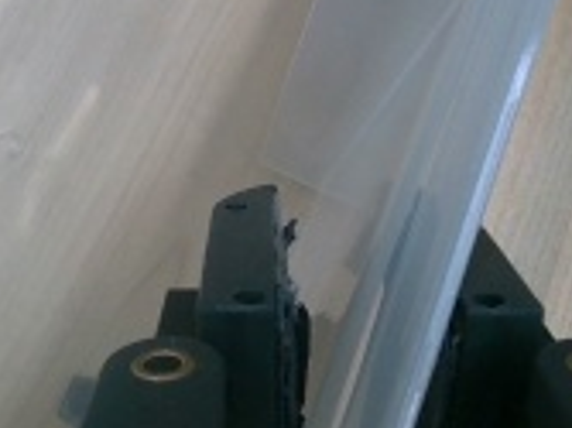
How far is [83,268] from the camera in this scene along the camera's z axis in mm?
164

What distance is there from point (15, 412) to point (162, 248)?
0.047 metres

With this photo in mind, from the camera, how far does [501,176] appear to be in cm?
18.6

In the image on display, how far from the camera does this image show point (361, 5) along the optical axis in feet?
0.305

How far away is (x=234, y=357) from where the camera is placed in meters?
0.075

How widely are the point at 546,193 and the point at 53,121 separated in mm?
120

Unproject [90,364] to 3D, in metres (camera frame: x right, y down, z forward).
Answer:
(-0.042, 0.033, 0.159)

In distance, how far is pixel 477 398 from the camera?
0.072m

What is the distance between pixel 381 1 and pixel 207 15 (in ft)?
0.331

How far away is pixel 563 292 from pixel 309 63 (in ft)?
0.343

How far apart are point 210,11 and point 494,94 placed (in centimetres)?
12.4

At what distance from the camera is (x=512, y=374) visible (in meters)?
0.072

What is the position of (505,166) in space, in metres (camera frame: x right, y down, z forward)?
(0.055, -0.012, 0.187)

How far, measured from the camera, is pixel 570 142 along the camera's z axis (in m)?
0.191

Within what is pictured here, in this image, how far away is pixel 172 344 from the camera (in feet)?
0.242

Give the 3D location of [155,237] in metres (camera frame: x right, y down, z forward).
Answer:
(-0.029, 0.006, 0.168)

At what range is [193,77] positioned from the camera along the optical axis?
0.589 feet
